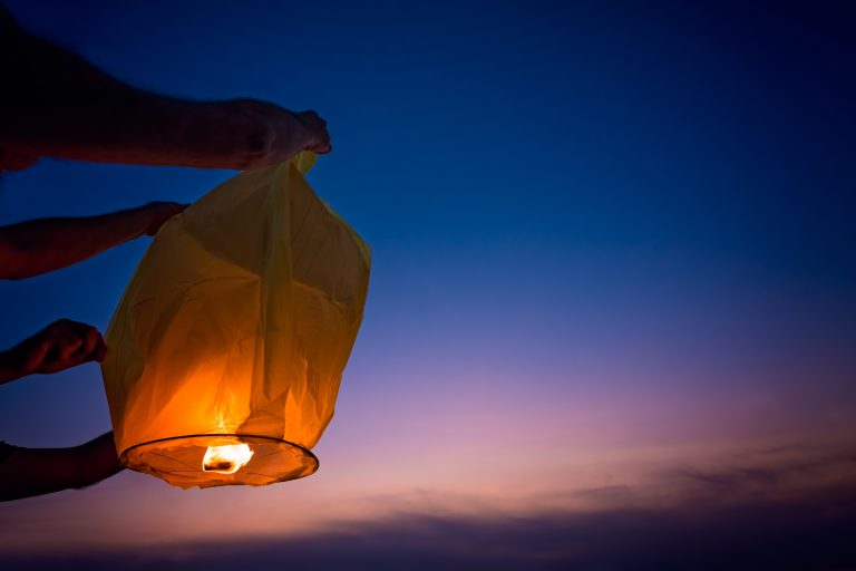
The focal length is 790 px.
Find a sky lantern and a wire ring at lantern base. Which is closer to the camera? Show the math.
Sky lantern: pixel (235, 332), depth ≈ 169.0 cm
Wire ring at lantern base: pixel (193, 449), depth ≈ 186.1 cm
Comparison: 169.0 < 186.1
Closer to the camera: sky lantern
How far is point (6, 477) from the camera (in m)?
2.190
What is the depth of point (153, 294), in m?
1.750
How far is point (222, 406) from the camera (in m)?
1.683
